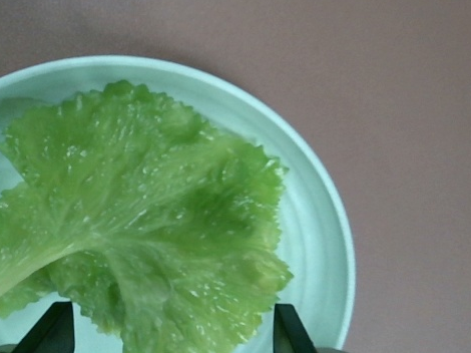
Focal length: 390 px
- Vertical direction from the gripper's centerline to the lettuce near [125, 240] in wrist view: Up.
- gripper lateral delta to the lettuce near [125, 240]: 1.8 centimeters to the left.
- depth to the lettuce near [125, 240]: 15.5 centimeters.
